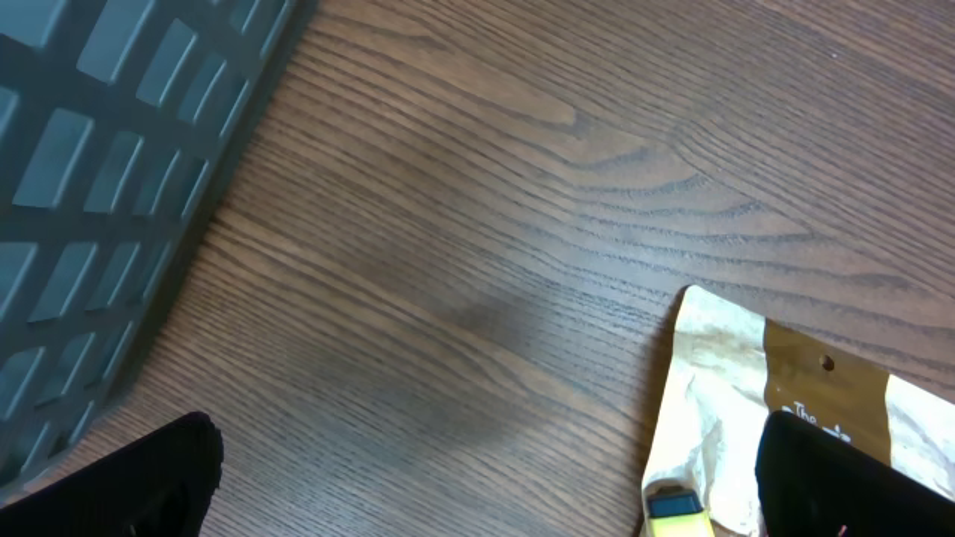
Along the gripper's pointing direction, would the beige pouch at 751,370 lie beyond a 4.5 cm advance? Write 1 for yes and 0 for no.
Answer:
1
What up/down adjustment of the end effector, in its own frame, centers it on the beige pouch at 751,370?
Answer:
7.0 cm down
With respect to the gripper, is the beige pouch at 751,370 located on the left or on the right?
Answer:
Right
